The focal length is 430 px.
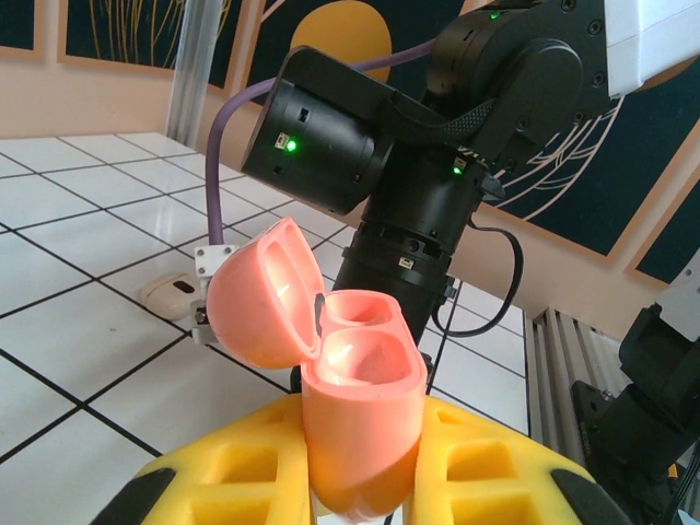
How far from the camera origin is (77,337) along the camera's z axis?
313 millimetres

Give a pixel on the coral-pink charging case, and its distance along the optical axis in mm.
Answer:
(362, 405), 65 mm

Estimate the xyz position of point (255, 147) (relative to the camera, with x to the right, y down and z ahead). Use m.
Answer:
(-0.041, -0.053, 0.193)

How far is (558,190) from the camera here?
2.124 ft

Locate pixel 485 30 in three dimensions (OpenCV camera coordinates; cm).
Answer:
(6.1, -10.5, 19.1)

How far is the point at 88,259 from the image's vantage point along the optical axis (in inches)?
15.58

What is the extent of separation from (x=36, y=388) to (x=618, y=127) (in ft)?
2.335

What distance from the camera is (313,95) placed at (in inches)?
7.68

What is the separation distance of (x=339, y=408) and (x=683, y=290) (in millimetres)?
379

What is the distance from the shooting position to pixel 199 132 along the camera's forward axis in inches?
32.37

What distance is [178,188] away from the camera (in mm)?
602

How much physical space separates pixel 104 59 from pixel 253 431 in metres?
0.726

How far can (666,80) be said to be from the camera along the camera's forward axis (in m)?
0.564

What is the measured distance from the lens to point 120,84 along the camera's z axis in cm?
67.1

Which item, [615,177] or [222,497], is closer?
[222,497]

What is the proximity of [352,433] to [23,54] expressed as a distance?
671 mm

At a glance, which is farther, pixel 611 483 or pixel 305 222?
pixel 305 222

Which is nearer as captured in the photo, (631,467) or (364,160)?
(364,160)
